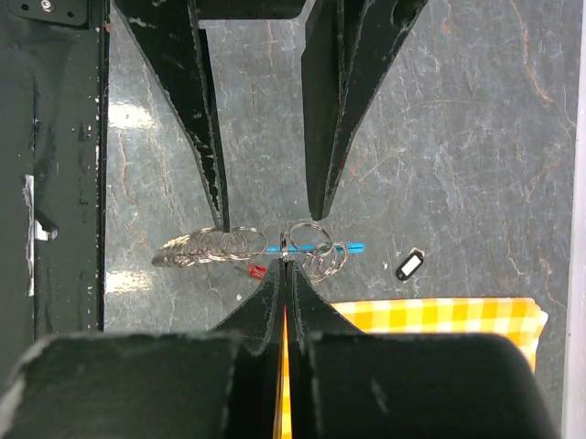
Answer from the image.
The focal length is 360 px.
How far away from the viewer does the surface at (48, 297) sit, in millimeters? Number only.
375
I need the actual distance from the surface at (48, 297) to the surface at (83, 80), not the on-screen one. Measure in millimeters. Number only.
235
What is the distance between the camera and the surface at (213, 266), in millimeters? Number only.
425
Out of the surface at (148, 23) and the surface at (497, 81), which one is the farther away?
surface at (497, 81)
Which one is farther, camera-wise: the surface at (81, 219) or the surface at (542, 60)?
surface at (542, 60)
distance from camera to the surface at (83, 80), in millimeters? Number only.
379
